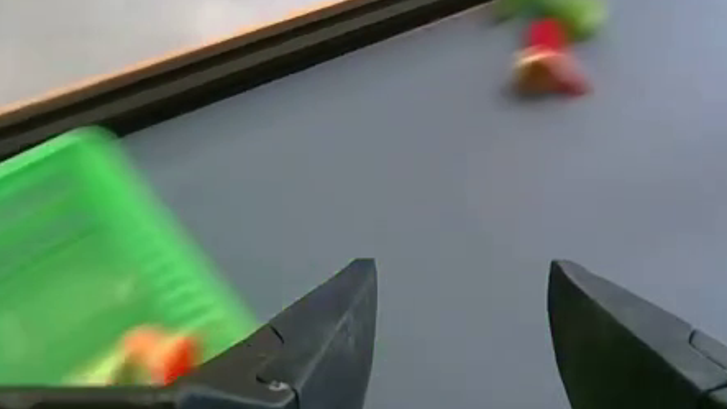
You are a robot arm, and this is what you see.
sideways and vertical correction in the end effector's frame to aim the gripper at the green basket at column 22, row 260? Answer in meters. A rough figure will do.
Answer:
left: 0.17 meters / down: 0.04 meters
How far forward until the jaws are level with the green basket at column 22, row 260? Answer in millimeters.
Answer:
91 millimeters
